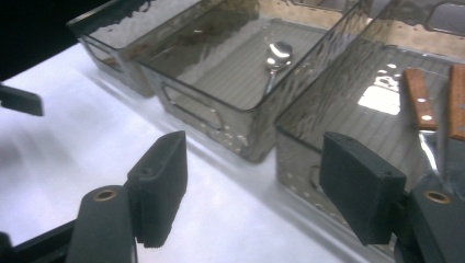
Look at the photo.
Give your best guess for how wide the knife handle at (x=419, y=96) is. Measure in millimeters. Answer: 18 millimeters
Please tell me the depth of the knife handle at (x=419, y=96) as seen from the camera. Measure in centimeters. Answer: 24.5 centimeters
